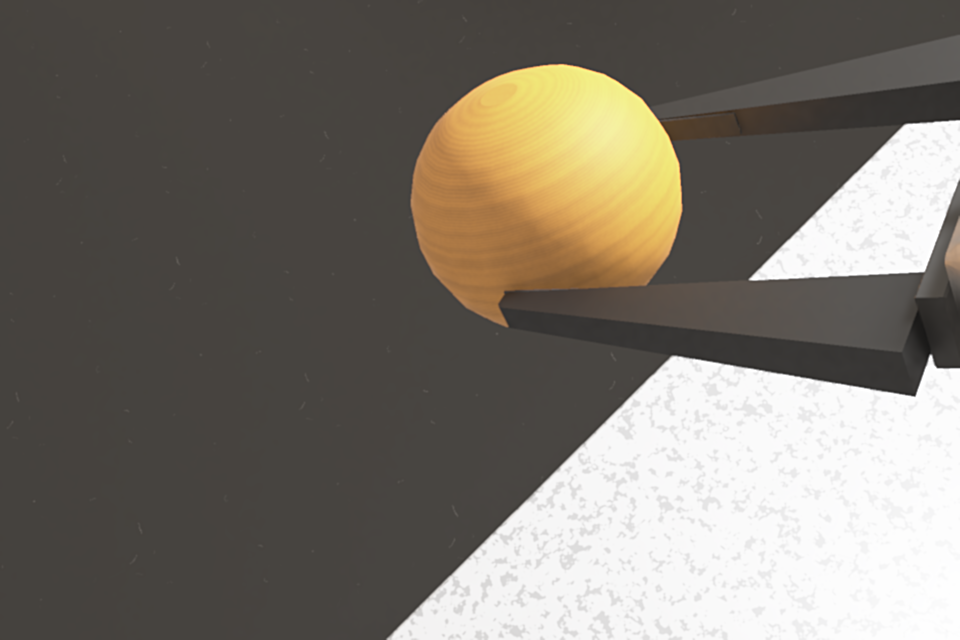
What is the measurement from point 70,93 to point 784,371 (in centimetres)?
205.0

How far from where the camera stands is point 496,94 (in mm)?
341

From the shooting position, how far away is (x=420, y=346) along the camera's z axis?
6.075 ft

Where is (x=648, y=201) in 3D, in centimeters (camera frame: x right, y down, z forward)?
(3.9, -2.8, 33.2)

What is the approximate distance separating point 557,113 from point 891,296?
0.093m

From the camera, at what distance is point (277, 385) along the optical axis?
6.086 ft

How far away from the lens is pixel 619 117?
1.092 feet

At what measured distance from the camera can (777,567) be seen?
0.682m

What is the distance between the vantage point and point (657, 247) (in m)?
0.340

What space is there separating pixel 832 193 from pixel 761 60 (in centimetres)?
24.8

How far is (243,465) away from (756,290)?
156.2 cm

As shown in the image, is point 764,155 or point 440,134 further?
point 764,155

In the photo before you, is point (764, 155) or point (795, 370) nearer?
point (795, 370)

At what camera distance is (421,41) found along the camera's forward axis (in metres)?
2.125

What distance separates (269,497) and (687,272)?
23.87 inches

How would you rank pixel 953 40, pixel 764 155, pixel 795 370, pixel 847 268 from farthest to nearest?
1. pixel 764 155
2. pixel 847 268
3. pixel 953 40
4. pixel 795 370

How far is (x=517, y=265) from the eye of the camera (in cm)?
32.9

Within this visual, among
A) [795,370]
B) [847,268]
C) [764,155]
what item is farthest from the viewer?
[764,155]

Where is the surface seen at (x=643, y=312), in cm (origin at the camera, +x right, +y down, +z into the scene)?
(3.5, -0.2, 30.4)

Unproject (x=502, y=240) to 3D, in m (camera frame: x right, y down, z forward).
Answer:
(0.005, -0.018, 0.328)

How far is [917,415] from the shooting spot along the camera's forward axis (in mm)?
710

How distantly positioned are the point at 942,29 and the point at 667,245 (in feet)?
5.866

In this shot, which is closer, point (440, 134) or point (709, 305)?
point (709, 305)
